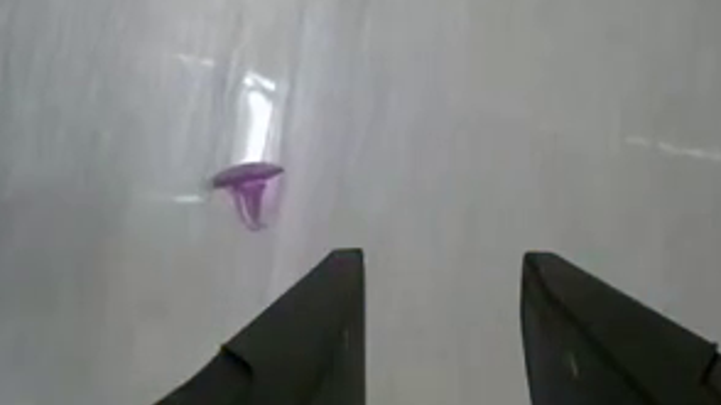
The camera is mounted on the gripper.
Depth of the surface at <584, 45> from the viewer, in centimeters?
Its depth is about 32.5 cm.
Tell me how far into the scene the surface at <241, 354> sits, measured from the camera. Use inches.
I'd say 3.0 in.
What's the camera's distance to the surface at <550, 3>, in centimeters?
Somewhere near 31.9 cm.
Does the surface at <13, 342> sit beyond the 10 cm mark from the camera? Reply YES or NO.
YES
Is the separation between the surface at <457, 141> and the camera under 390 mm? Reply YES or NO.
YES
